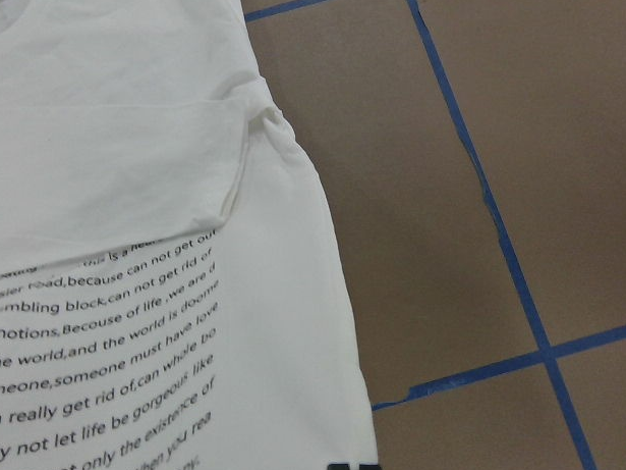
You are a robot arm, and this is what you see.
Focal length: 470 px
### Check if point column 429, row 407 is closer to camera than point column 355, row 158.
Yes.

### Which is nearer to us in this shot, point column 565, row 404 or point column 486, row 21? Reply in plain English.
Of point column 565, row 404 and point column 486, row 21, the one in front from the camera's view is point column 565, row 404.

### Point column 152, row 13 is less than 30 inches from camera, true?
Yes.

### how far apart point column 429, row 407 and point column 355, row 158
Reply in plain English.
As the crow flies, point column 429, row 407 to point column 355, row 158 is 9.0 inches.

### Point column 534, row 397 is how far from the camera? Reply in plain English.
Measured from the camera, point column 534, row 397 is 15.1 inches away.

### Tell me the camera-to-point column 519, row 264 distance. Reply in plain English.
The distance between the lens and point column 519, row 264 is 16.2 inches.

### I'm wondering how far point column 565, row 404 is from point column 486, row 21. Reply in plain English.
Point column 565, row 404 lies at a distance from point column 486, row 21 of about 14.4 inches.

